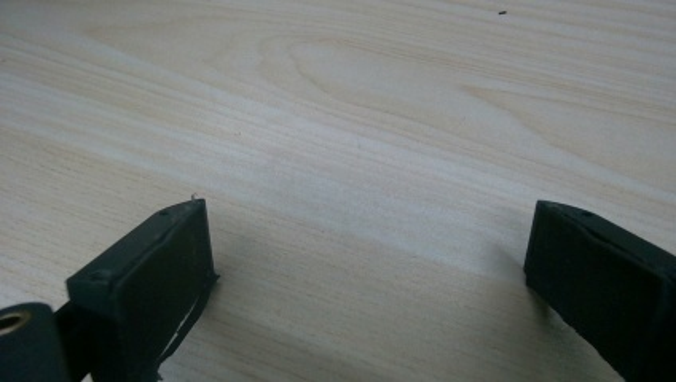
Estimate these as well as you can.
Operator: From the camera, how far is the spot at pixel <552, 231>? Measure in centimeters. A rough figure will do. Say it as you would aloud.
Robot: eight centimetres
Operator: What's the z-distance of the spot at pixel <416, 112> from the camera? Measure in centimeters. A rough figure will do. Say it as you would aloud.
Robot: thirteen centimetres
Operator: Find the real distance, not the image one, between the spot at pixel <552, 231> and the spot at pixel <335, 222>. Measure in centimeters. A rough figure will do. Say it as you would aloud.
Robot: six centimetres
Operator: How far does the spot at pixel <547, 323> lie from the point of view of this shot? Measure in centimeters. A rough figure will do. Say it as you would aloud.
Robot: nine centimetres
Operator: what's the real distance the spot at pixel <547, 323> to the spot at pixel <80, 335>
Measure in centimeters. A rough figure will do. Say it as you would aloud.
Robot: eleven centimetres
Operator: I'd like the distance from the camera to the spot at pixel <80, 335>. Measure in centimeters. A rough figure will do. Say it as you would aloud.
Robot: five centimetres
